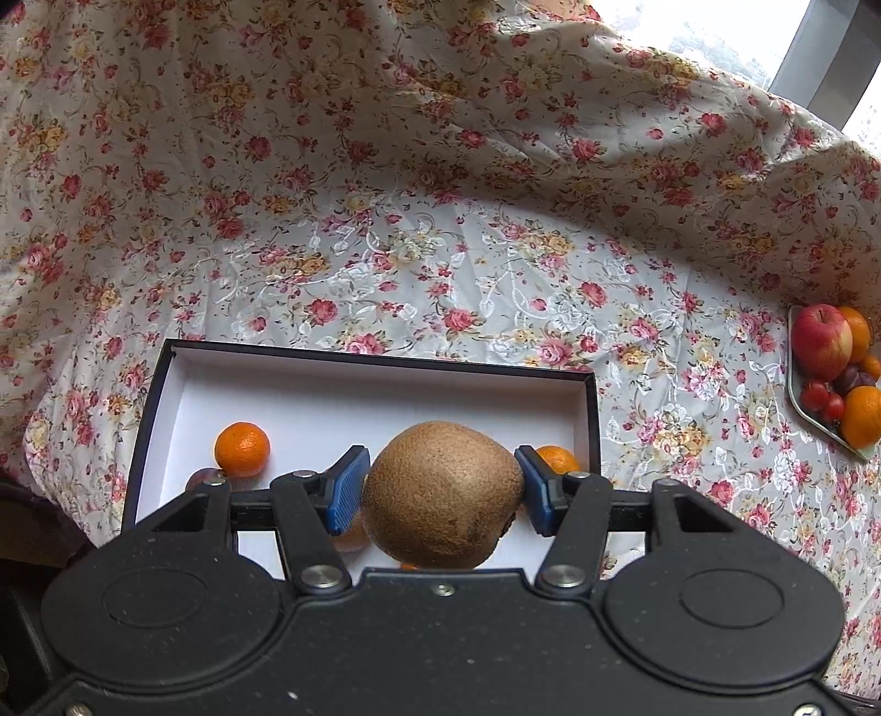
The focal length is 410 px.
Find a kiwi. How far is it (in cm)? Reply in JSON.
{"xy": [441, 493], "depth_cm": 11.1}
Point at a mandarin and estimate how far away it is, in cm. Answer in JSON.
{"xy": [243, 446], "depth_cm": 24.0}
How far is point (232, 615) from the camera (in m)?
0.046
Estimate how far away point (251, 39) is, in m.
0.258
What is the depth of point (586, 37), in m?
0.270
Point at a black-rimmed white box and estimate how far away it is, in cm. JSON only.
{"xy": [319, 403], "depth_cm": 28.6}
